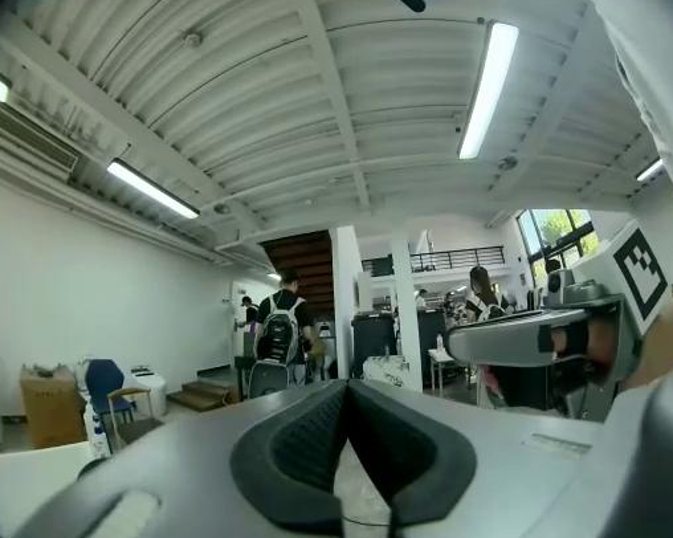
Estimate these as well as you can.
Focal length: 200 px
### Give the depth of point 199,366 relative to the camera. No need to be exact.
323 centimeters.

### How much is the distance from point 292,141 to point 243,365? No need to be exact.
254 centimeters.

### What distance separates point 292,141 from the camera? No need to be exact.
180 centimeters.

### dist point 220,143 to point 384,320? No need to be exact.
283 centimeters.

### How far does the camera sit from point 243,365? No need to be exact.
216 centimeters.

